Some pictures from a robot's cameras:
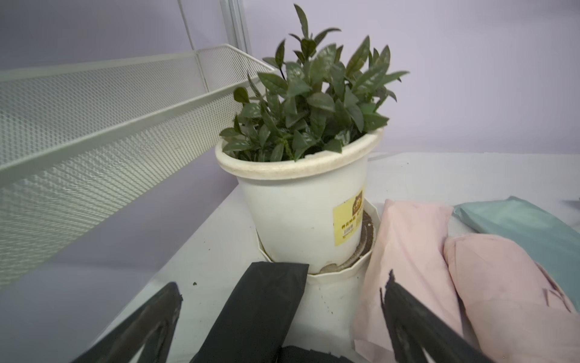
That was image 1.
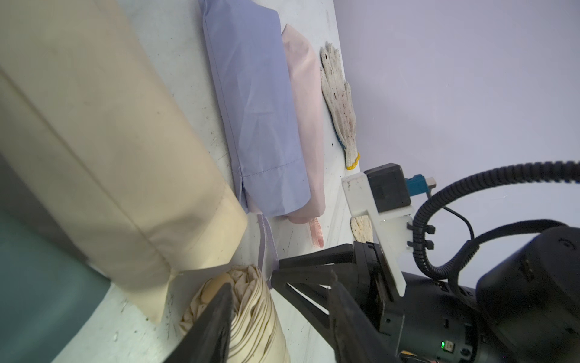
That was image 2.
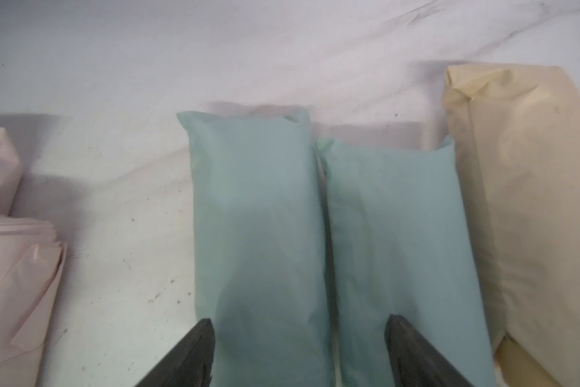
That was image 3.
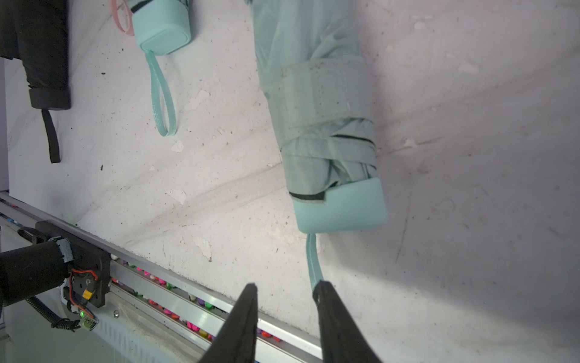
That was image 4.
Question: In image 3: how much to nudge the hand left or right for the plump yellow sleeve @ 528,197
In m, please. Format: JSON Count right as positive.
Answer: {"right_m": 0.114}

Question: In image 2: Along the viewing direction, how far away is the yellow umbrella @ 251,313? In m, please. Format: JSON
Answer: {"estimate_m": 0.138}

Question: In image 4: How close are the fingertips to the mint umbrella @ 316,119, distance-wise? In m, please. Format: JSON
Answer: {"estimate_m": 0.082}

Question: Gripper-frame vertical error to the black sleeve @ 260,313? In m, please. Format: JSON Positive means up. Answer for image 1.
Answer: {"up_m": -0.084}

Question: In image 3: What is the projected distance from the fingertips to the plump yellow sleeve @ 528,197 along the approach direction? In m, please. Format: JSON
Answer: {"estimate_m": 0.042}

